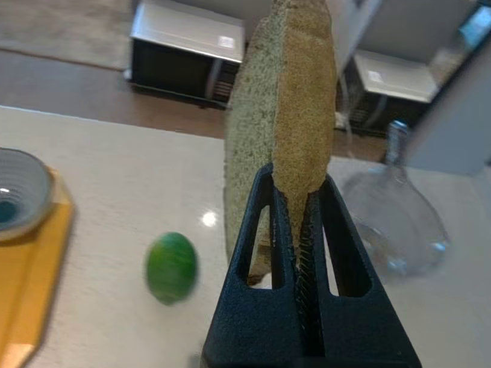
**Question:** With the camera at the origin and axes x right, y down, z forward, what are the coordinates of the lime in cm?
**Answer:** (-9.4, 7.9, 44.3)

